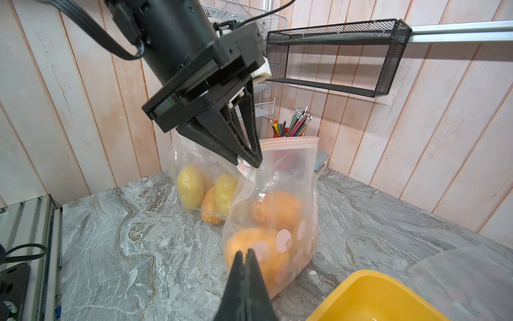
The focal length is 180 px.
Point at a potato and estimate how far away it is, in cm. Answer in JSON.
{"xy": [189, 183], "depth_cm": 37.4}
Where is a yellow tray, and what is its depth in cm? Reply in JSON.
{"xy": [371, 297], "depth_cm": 25.5}
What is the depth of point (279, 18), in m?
0.641
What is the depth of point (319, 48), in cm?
59.5
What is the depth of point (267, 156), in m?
0.197
